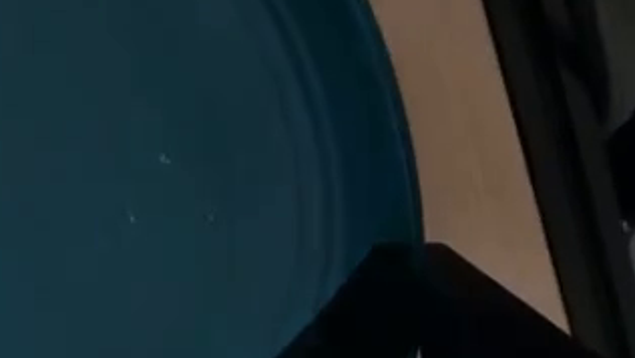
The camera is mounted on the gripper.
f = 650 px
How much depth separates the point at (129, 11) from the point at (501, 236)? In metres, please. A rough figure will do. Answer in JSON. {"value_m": 0.03}
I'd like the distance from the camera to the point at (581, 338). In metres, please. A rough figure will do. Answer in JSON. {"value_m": 0.17}
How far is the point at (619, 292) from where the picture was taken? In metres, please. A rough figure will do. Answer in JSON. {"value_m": 0.17}
